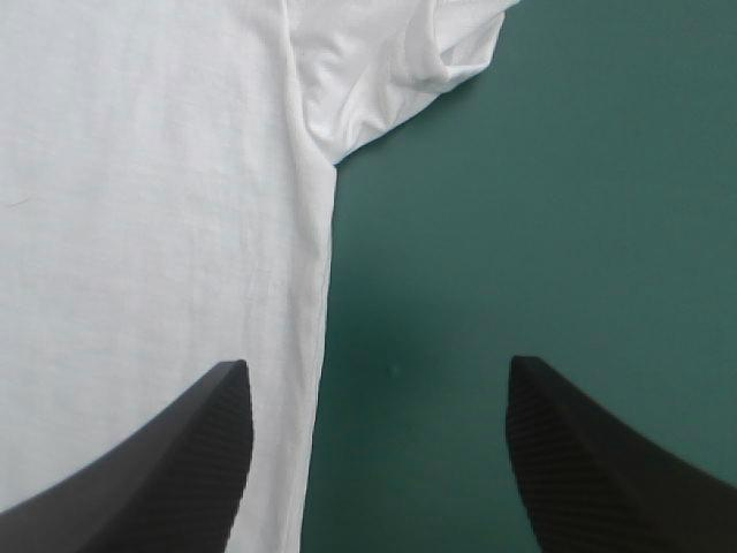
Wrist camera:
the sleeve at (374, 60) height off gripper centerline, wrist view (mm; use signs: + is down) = -63
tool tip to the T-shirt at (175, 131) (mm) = 162
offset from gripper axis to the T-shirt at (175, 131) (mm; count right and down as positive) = [-81, -35]
